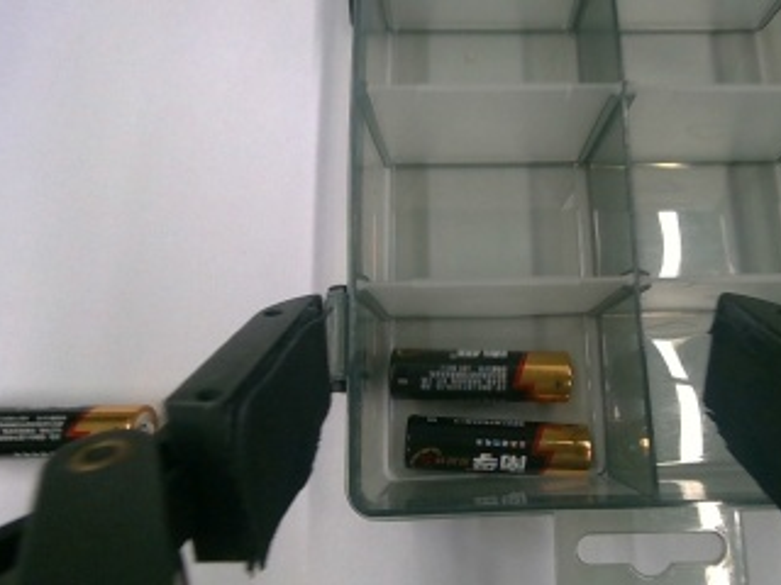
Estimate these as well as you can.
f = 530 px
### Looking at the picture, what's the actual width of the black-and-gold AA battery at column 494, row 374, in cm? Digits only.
1.3

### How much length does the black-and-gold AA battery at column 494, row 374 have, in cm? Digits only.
4.9

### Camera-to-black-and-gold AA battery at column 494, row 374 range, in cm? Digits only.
14.3

